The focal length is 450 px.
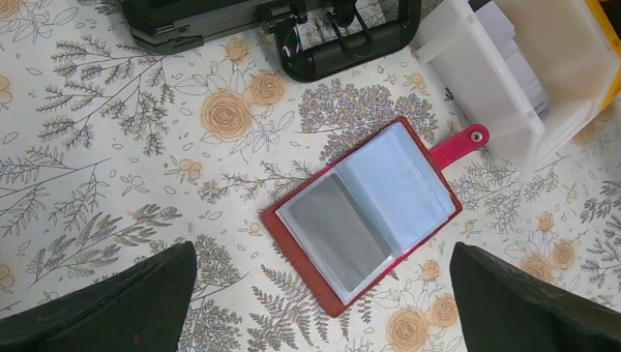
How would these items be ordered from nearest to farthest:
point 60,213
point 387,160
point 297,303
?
1. point 60,213
2. point 297,303
3. point 387,160

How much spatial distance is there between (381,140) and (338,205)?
0.227ft

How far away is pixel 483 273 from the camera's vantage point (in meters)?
0.117

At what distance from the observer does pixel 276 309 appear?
0.350 meters

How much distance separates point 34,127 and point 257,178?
0.161 m

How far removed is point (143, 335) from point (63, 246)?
250mm

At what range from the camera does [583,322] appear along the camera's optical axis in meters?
0.077

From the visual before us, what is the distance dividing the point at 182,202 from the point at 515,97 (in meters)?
0.273

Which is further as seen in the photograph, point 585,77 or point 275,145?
point 585,77

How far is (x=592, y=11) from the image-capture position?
38.1 centimetres

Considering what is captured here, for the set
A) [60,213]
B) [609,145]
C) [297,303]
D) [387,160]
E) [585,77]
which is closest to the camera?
[60,213]

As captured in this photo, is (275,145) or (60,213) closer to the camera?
(60,213)

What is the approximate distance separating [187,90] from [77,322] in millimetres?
296

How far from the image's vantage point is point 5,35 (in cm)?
33.0

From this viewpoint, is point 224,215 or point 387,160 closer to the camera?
point 224,215

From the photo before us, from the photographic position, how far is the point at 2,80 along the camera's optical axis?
32.5cm

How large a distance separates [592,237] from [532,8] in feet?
0.782

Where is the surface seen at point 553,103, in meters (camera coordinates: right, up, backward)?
(0.250, 0.075, -0.448)

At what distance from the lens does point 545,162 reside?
441 mm

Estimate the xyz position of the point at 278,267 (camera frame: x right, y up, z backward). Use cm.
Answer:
(-2.5, -7.4, -35.5)

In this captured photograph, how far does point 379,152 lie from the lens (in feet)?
1.255

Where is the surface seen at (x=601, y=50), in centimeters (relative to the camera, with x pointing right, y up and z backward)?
(25.9, 11.2, -38.5)

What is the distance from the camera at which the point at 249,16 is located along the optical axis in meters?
0.343
